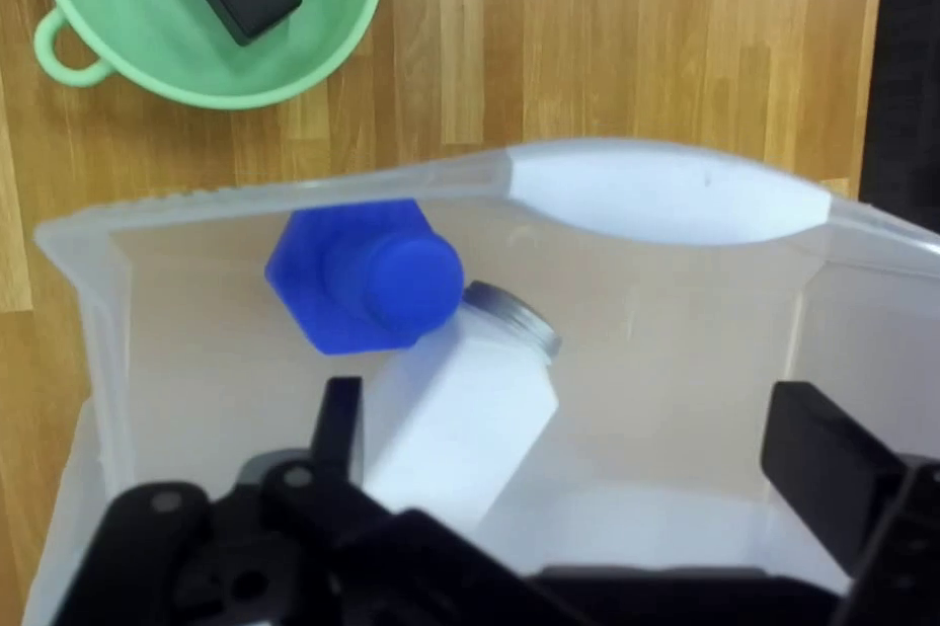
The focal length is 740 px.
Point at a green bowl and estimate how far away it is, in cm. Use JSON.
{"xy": [130, 1], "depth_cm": 37.4}
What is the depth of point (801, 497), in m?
0.14
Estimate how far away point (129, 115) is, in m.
0.39
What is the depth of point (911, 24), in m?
1.58
